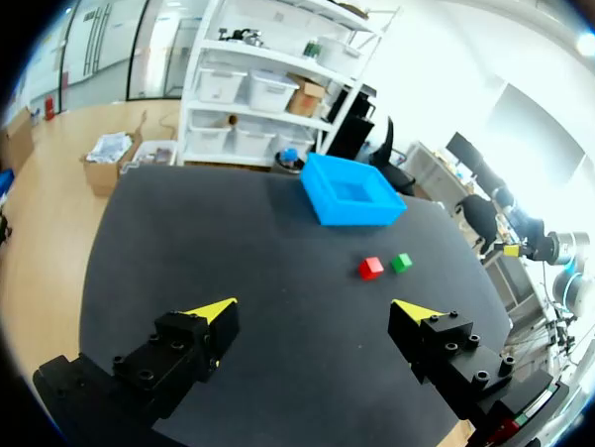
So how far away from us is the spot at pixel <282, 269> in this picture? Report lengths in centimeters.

Around 32.4 cm.

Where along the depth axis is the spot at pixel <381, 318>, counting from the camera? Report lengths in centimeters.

Somewhere near 31.6 cm.

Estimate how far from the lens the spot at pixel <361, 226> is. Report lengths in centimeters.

47.1 cm.

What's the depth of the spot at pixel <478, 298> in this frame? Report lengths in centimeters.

Maybe 45.5 cm.

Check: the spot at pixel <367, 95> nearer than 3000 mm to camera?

yep

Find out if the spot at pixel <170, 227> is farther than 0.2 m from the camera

yep

